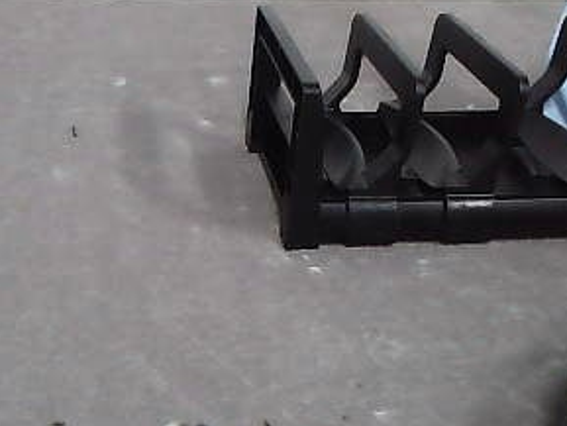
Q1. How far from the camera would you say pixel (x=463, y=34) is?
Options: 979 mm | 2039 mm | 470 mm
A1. 470 mm

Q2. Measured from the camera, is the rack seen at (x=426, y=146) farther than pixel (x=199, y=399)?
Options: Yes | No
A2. Yes

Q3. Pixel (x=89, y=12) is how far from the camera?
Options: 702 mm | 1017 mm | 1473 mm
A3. 702 mm

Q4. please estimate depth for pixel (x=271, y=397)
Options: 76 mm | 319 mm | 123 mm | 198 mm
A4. 319 mm

